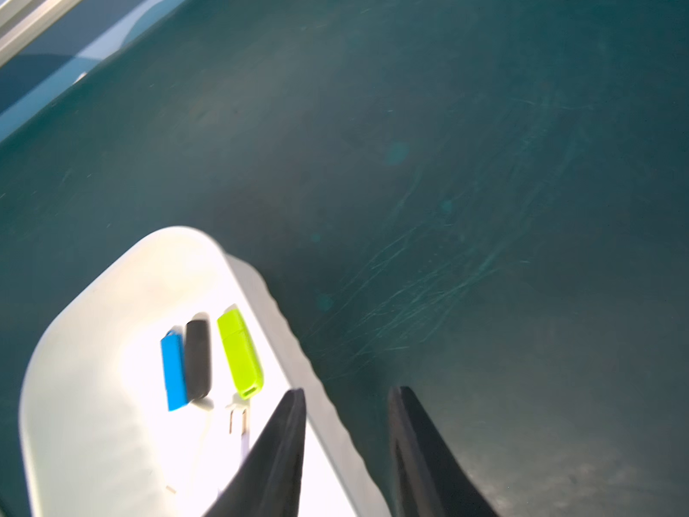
How much distance separates the camera from the point at column 519, row 157, in inches? Number only.
8.0
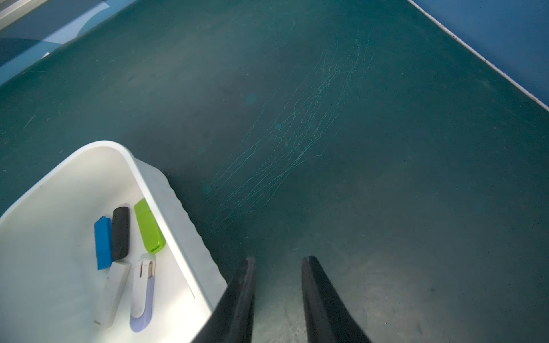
How much distance separates the camera from the point at column 102, row 14, in inches? Number only.
14.8
